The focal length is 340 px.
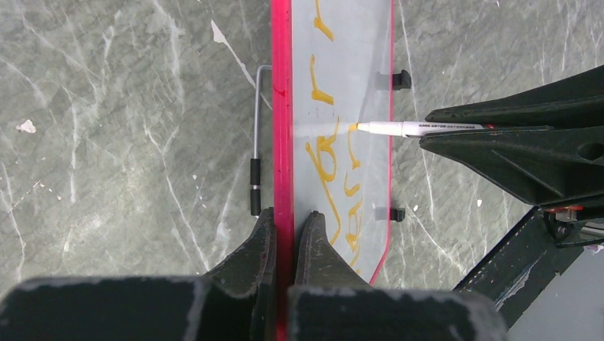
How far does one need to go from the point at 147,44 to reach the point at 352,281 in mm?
306

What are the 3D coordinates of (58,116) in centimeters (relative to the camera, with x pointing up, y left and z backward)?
(4.5, 20.3, -28.8)

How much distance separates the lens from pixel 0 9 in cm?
27.1

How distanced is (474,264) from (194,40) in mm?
444

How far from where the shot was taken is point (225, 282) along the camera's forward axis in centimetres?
7.5

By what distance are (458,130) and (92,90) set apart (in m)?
0.29

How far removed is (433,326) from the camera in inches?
1.26

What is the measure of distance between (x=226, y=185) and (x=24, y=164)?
164 mm

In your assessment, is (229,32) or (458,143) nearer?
(458,143)

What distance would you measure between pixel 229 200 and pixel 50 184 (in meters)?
0.15

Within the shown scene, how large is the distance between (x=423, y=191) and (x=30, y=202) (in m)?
0.40

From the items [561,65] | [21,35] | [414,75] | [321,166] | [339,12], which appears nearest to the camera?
[321,166]

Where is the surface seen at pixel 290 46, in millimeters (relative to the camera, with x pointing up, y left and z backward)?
(43, 4, -119)

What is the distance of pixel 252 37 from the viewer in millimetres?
337

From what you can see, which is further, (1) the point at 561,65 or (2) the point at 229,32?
(1) the point at 561,65

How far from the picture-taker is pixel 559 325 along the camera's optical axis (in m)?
0.53

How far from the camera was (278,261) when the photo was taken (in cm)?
9.0

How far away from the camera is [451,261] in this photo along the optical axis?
0.45m

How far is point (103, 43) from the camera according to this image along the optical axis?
295mm

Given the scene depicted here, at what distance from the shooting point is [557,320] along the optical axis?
1.732 ft

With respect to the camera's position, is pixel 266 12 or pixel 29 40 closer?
pixel 29 40

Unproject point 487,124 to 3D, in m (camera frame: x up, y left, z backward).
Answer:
(0.026, -0.104, -0.188)

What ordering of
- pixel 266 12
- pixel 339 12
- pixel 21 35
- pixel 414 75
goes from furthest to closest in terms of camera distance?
pixel 414 75, pixel 266 12, pixel 21 35, pixel 339 12
